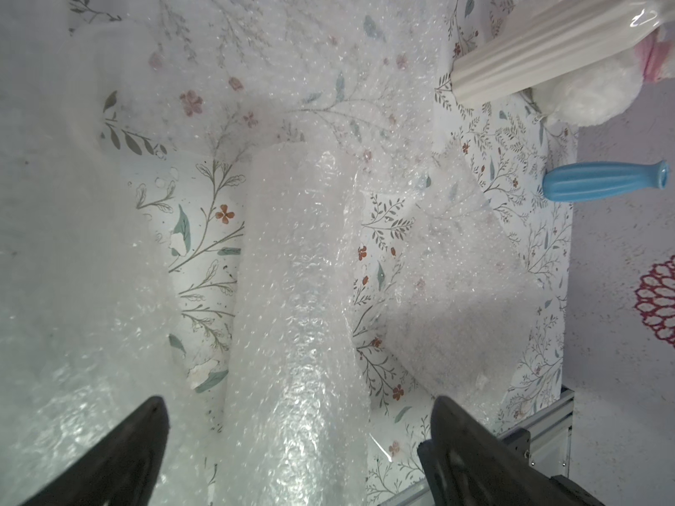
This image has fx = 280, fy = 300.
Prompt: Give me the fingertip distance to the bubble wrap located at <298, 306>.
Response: 8.5 cm.

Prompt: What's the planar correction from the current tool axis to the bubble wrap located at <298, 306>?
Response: Left by 0.3 cm, then down by 2.2 cm.

